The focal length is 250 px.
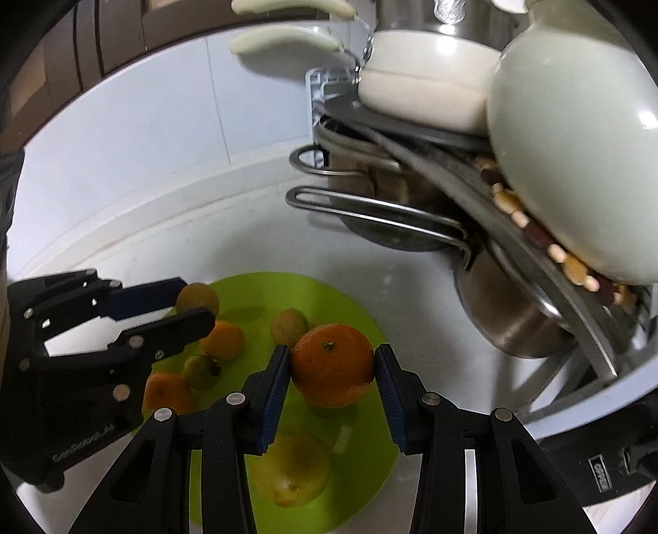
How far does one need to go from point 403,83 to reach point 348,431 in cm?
25.9

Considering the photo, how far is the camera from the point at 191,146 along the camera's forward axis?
27.0 cm

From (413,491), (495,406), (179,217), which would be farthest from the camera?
(179,217)

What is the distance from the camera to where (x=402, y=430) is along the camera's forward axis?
68 millimetres

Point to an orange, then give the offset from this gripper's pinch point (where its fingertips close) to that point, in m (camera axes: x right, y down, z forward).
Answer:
[332,365], offset (-0.001, -0.002, -0.027)

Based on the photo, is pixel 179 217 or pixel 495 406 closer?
pixel 495 406

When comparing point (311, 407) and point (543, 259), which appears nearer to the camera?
point (543, 259)

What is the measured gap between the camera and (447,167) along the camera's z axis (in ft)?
0.45

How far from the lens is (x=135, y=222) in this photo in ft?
0.96

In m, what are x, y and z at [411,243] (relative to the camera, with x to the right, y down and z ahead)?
(0.081, -0.040, 0.252)

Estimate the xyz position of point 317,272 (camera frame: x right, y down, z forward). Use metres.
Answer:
(-0.015, -0.010, 0.249)

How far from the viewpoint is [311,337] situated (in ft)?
0.37

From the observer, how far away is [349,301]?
201 millimetres

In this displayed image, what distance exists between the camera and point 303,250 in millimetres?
267

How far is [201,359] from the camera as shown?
16.4 cm

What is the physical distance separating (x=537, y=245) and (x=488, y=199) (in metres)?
0.04

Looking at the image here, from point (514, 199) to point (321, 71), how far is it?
26.8 cm

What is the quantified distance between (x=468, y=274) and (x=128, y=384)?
24.1cm
